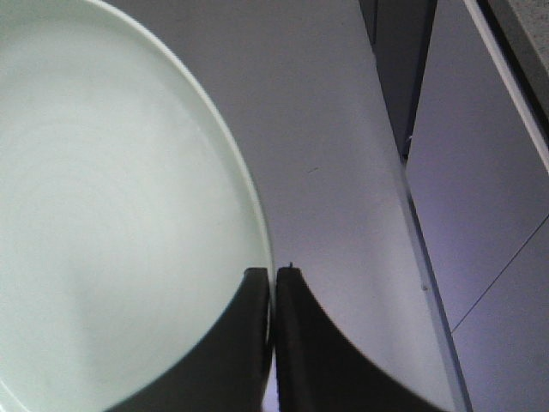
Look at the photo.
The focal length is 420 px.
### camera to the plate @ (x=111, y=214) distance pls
It's 16.0 cm away.

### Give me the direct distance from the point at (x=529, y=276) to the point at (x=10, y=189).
Close to 58.3 cm.

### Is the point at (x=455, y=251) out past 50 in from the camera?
no

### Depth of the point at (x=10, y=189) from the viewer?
I'd estimate 16.6 cm.

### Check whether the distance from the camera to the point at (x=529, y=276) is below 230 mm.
no

